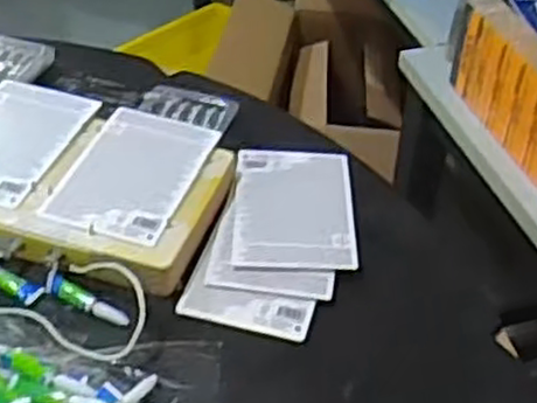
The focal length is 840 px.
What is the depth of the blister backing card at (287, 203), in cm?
83.5
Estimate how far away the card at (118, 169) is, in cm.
81.0
